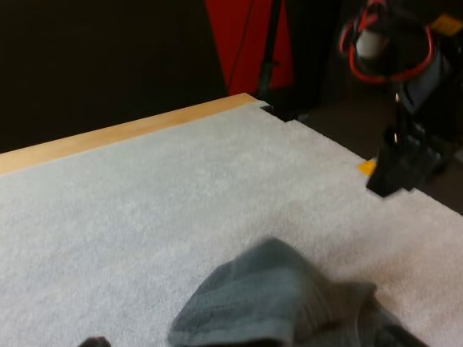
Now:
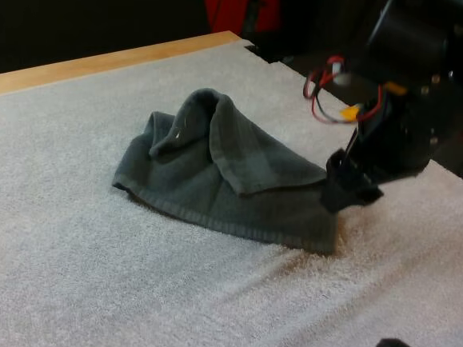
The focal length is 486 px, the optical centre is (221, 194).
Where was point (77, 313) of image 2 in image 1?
out of view
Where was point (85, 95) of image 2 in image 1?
[110, 163]
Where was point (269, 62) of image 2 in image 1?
[285, 121]
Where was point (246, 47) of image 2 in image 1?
[262, 108]
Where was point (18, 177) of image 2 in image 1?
[49, 247]
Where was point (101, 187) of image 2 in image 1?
[128, 253]
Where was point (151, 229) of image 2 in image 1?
[177, 295]
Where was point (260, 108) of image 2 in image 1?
[278, 167]
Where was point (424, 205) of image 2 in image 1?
[448, 259]
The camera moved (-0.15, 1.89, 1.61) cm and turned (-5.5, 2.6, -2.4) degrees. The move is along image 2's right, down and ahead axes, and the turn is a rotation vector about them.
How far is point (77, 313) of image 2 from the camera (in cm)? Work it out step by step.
Match in image 1: out of view, so can't triangulate
Depth ~ 46.3 cm
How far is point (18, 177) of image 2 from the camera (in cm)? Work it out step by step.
Match in image 1: (49, 247)
Lens distortion: small
With the camera's turn undone = (49, 247) rotated by (5.5, -2.6, 2.4) degrees = (24, 193)
Shift in y = 193 - 177 = 16 px
Pixels from centre = 193 - 194 = -1 px
Depth = (focal length * move down - pixels from centre * move ahead) / shift = (486 * 1.89 - (-1) * 1.61) / 16 = (918.54 - (-1.61)) / 16 = 920.15 / 16 = 57.5 cm
